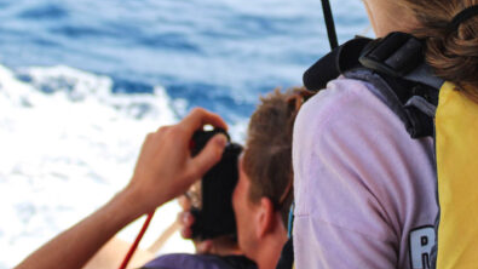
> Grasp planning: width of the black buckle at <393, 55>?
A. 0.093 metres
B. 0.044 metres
B.
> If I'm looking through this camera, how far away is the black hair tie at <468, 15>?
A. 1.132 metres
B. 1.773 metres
A.
